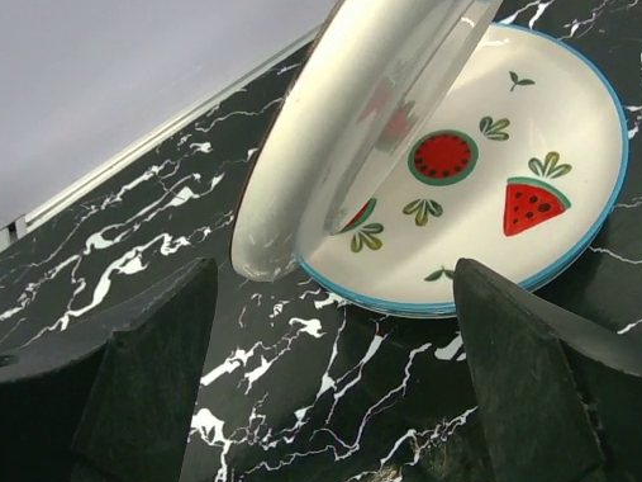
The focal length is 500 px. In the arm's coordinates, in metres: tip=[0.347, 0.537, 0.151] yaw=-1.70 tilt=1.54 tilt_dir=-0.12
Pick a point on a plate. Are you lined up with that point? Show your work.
Plate: at (507, 182)
Where the gripper would land if lowered vertically: (413, 400)
Offset right in the picture ≈ 0.068 m
Offset up in the picture ≈ 0.103 m
Picture right, in the arm's axes = (cos(yaw), sin(yaw)) = (cos(-1.70), sin(-1.70)) = (-0.129, -0.992)
Picture up, in the arm's axes = (-sin(yaw), cos(yaw)) = (0.992, -0.129)
Move = offset right × picture right + offset up × picture up = 0.068 × (-0.129, -0.992) + 0.103 × (0.992, -0.129) = (0.093, -0.081) m
Target = tip + move = (0.347, 0.537) + (0.093, -0.081) = (0.440, 0.456) m
Length of the move = √(0.093² + (-0.081)²) = 0.123 m
Lined up (within 0.02 m)? 0.123 ≥ 0.02, so no
